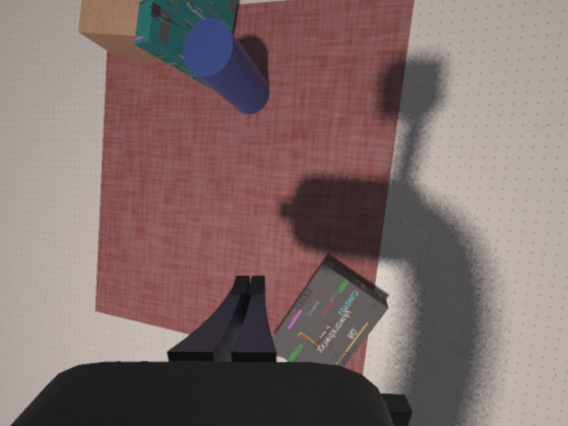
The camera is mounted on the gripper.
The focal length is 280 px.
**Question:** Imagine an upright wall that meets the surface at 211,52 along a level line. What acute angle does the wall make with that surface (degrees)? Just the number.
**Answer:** 90

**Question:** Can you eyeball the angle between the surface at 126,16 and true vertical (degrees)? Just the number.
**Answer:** 90

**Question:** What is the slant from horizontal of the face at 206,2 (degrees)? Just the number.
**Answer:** 72

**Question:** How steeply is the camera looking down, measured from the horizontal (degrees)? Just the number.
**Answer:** 74

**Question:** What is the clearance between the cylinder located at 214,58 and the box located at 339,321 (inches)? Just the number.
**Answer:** 6.5

